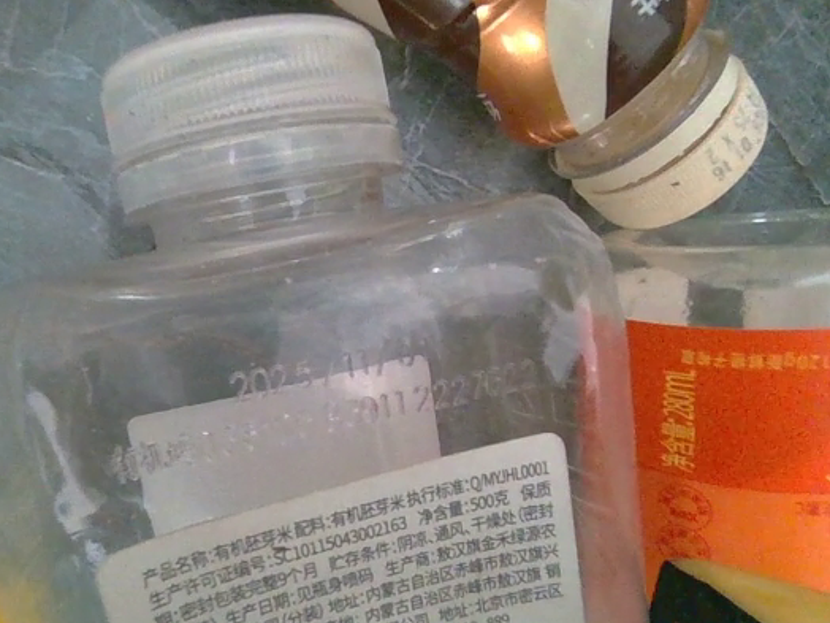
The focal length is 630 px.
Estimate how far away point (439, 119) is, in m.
0.123
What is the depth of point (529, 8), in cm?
8.8
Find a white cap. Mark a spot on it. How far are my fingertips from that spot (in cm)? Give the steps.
Where the fingertips would meet: pixel (342, 593), depth ~ 9.4 cm
White cap: pixel (249, 100), depth ~ 7.6 cm
Ahead = object depth - fingertip depth = 7.6 - 9.4 = -1.8 cm
Right of the fingertips ~ -1.2 cm
Down from the fingertips ~ -6.7 cm
Total distance = sqrt(ahead**2 + right**2 + down**2) = sqrt((-1.8)**2 + (-1.2)**2 + (-6.7)**2) = 7.0 cm
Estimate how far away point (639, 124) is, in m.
0.100
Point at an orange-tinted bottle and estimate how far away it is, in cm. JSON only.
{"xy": [604, 72], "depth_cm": 9.4}
